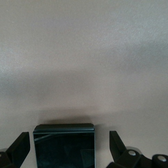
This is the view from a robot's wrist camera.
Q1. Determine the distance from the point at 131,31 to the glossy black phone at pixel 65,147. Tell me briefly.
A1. Around 5.8 in.

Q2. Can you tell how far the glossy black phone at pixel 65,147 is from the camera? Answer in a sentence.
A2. It's roughly 5.9 in from the lens.

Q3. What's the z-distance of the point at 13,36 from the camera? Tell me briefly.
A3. Approximately 5.9 in.

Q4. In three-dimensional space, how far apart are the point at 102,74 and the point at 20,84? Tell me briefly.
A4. About 3.8 in apart.

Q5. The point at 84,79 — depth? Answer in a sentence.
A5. I'd say 6.2 in.

